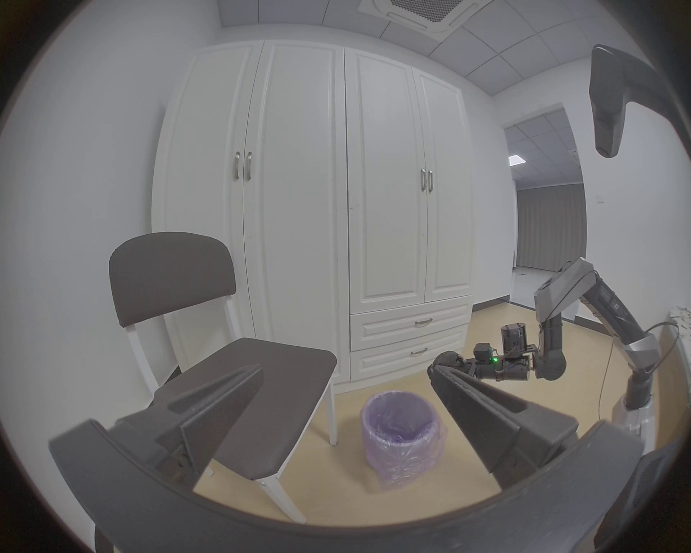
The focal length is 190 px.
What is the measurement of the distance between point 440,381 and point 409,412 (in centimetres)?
64.9

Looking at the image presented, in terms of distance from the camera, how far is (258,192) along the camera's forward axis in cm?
61.0

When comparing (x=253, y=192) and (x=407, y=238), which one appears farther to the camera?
(x=407, y=238)

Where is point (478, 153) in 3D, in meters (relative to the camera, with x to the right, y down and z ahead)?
(1.432, -1.335, 1.509)

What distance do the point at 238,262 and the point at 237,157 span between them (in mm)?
392

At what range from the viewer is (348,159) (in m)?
0.678

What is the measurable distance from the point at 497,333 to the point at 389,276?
1.346 m

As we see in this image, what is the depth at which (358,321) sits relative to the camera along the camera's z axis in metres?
0.809

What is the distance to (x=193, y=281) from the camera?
0.432 meters

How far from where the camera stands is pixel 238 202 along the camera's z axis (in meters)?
0.595

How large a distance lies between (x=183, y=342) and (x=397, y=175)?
116.5 centimetres

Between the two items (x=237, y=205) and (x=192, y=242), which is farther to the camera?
(x=237, y=205)

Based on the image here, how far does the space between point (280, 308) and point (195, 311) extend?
13.52 inches

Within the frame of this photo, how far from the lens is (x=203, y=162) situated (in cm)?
52.3

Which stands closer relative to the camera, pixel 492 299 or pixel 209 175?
pixel 209 175

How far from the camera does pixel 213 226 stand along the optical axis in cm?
58.1

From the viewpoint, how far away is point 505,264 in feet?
6.181

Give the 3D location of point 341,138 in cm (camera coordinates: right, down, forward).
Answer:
(-1.9, -56.3, 65.3)

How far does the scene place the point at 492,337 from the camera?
49.55 inches

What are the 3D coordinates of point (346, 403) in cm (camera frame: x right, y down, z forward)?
(0.6, 61.5, 80.5)

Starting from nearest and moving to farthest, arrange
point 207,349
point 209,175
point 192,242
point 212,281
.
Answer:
1. point 192,242
2. point 212,281
3. point 209,175
4. point 207,349

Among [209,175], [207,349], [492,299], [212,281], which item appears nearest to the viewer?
[212,281]

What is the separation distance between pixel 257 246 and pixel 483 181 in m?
2.223
